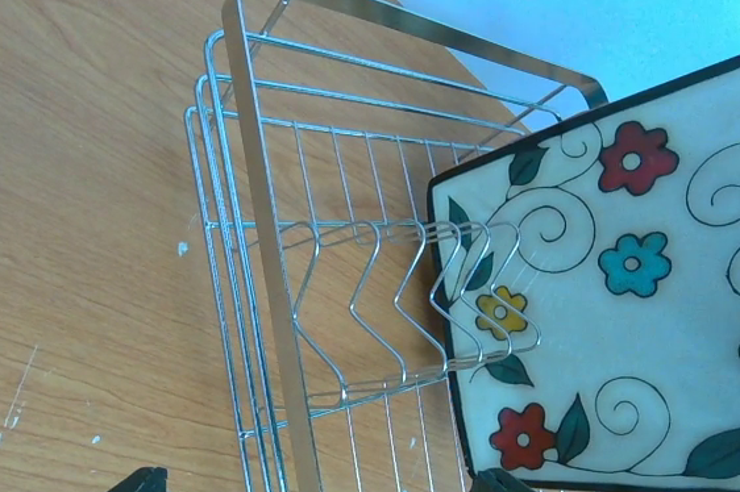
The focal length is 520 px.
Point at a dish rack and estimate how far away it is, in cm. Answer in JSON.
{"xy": [323, 271], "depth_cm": 33.7}
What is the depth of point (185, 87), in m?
0.297
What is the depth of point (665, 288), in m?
0.275
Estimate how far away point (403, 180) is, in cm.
39.7
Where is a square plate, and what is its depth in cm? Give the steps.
Pixel: (612, 396)
Endpoints: (583, 113), (583, 488)
Size in the image = 488 - 113 = 375 px
Physical size ≈ 22.1 cm
Distance from the camera = focal length × physical size / size in the image = 520 × 22.1 / 375 = 30.6 cm
